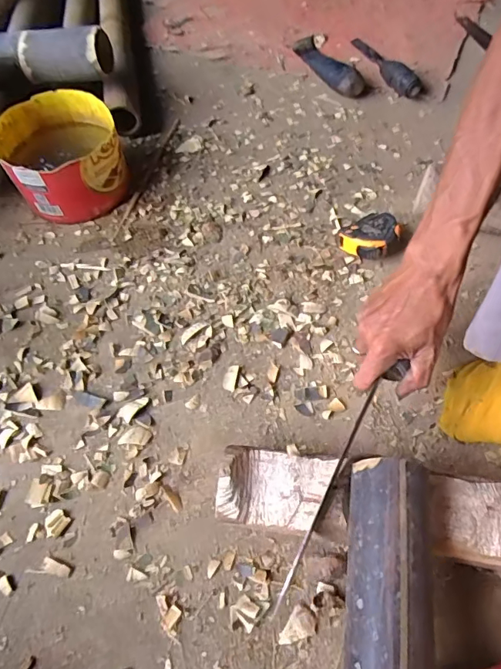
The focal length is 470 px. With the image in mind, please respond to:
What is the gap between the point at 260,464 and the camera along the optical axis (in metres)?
0.424

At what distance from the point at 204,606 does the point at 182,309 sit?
0.301m

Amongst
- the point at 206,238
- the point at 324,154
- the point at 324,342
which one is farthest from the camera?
the point at 324,154

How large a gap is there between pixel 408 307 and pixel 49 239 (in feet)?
1.575

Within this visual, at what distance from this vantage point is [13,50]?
672mm

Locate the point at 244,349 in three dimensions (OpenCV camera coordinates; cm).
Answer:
(-0.6, 1.7, 53.3)

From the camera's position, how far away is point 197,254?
60.2 centimetres

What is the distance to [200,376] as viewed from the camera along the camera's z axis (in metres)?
0.518

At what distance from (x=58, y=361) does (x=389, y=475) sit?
1.210 feet

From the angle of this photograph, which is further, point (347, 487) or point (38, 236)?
point (38, 236)

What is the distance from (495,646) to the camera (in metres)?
0.388

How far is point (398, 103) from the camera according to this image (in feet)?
2.368

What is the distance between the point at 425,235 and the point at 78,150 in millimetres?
544

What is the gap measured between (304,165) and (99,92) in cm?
31.8

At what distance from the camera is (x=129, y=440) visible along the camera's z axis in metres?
0.486

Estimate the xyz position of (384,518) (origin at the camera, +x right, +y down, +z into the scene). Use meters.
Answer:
(0.098, 0.133, 0.345)

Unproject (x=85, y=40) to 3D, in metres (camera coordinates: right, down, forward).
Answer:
(-0.227, -0.405, 0.640)

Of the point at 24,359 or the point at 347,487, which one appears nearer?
the point at 347,487

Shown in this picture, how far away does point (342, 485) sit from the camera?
0.398 meters

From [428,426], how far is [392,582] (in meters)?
0.190

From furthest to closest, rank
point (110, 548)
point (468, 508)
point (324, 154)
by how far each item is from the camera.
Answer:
point (324, 154) → point (110, 548) → point (468, 508)

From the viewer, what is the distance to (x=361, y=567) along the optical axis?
0.339 meters

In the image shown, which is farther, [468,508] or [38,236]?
[38,236]
